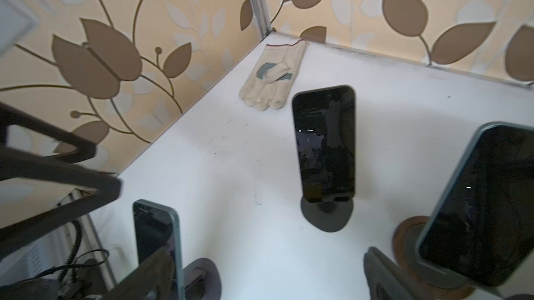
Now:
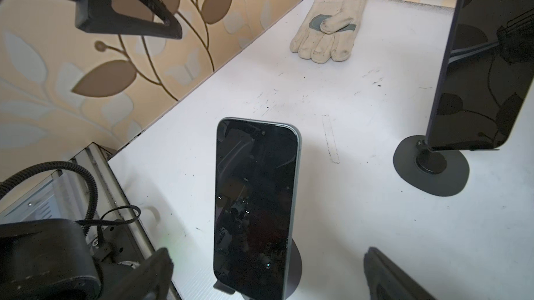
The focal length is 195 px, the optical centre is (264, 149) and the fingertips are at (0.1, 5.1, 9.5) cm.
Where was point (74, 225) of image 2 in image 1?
[45, 283]
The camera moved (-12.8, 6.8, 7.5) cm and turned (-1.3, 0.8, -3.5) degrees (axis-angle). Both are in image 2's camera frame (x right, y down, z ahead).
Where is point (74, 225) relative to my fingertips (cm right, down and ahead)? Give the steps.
In image 1: (45, 283)
Lens distortion: small
Corrected for the turn = (45, 283) rotated by (1.3, -0.8, 3.5) degrees = (34, 265)
Disparity in x = 34 - 74 = -40 px
Pixels from centre = 34 - 264 = -230 px
Depth = (focal length * move right - pixels from centre * move ahead) / disparity = (195 * (-12.8) - (-230) * 7.5) / (-40) = (-2496 - (-1725)) / (-40) = -771 / (-40) = 19.3 cm
Right of the camera ~ -19.0 cm
Down from the camera ~ 7.0 cm
Offset = (right, down, depth) - fingertips = (-19.0, 7.0, 19.3) - (0.1, 5.1, 9.5) = (-19.1, 1.9, 9.8) cm
Between the fingers? no
